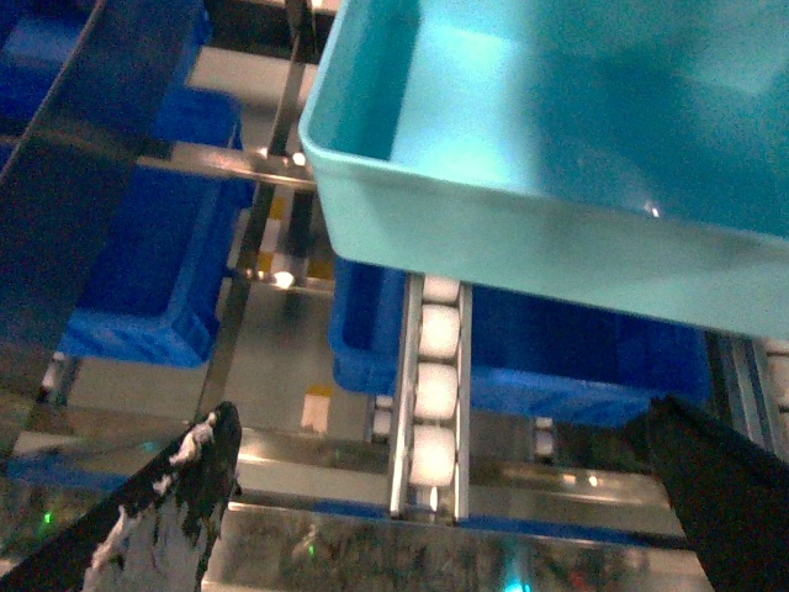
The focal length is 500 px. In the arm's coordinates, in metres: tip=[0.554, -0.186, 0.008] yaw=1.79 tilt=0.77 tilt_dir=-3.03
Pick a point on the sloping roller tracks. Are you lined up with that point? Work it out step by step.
Sloping roller tracks: pixel (434, 413)
Where the gripper would land, going straight down: (389, 419)
Offset right in the image ≈ 0.024 m
Offset up in the image ≈ 0.003 m
Image right, in the arm's axes = (cos(yaw), sin(yaw)) = (cos(1.79), sin(1.79)) = (-0.217, 0.976)
Image up, in the arm's axes = (-sin(yaw), cos(yaw)) = (-0.976, -0.217)
Move = offset right × image right + offset up × image up = 0.024 × (-0.217, 0.976) + 0.003 × (-0.976, -0.217) = (-0.008, 0.023) m
Goal = tip + move = (0.554, -0.186) + (-0.008, 0.023) = (0.546, -0.163) m
Distance to move = √((-0.008)² + 0.023²) = 0.024 m
Lined up (within 0.02 m)? 0.024 ≥ 0.02, so no
